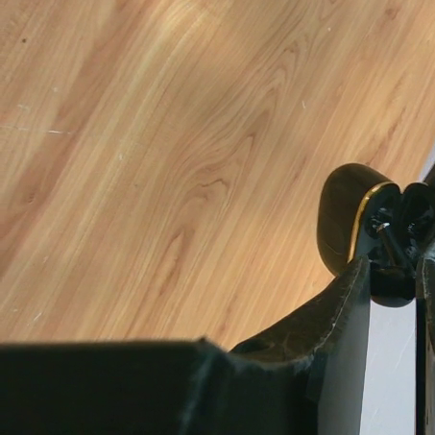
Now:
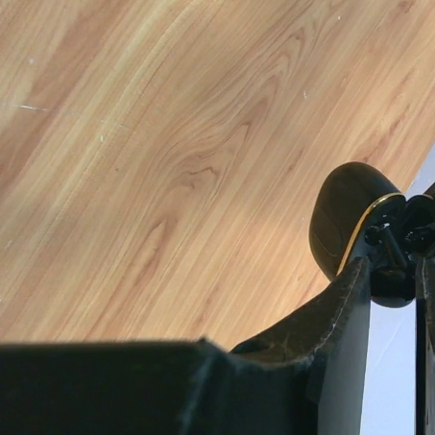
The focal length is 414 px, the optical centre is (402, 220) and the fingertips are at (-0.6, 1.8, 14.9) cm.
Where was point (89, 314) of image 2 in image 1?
[120, 325]
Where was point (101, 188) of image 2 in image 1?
[123, 204]
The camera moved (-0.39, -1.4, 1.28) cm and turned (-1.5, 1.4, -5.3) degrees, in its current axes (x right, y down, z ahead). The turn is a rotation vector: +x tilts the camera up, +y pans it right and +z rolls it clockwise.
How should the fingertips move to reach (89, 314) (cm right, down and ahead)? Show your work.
Same point in image 1: (120, 325)
Lens distortion: small
Corrected for the turn = (120, 325) rotated by (1.5, -1.4, 5.3) degrees = (98, 288)
Disparity in y = 288 - 314 = -26 px
Pixels from centre = 288 - 220 = 68 px
Depth = (focal length * move down - pixels from centre * move ahead) / disparity = (414 * (-1.4) - 68 * 1.28) / (-26) = (-579.6 - 87.04) / (-26) = -666.64 / (-26) = 25.6 cm
Right of the camera: about -19.6 cm
Down from the camera: about 6.0 cm
From the fingertips = (right, down, depth) - fingertips = (-19.6, 6.0, 25.6) - (-0.6, 1.8, 14.9) = (-19.0, 4.2, 10.7) cm
Would closing now pinch that exact spot? no
